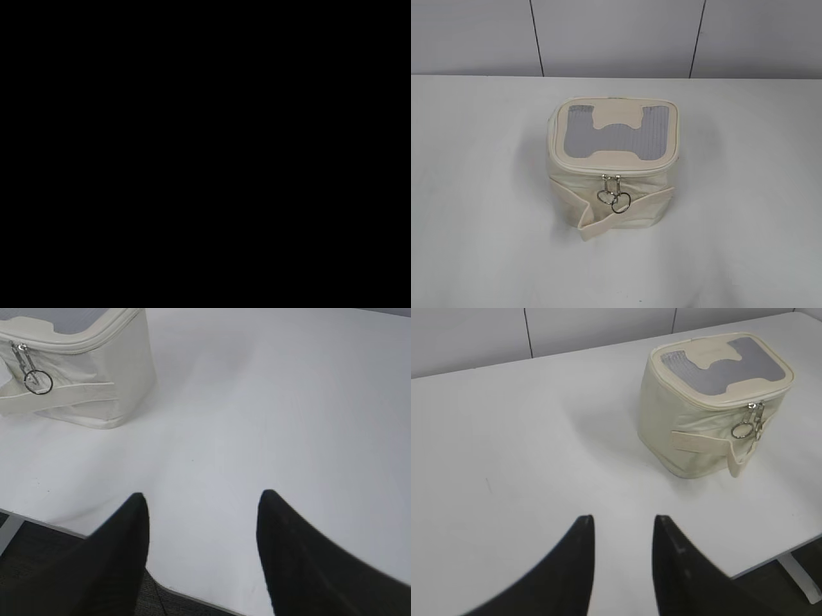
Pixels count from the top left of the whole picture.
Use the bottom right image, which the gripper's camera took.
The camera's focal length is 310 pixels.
will need to grip the bag @ (x=713, y=404), how wide is it
Answer in cm.
17.7

Please report the distance between the lens and the bag @ (x=713, y=404). Answer in cm.
36.8

